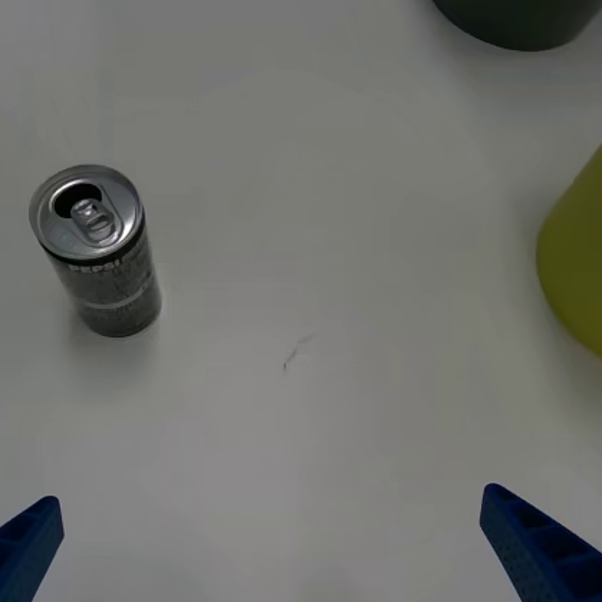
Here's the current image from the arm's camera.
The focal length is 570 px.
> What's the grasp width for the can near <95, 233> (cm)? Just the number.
5.0
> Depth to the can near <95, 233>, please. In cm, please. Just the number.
26.2
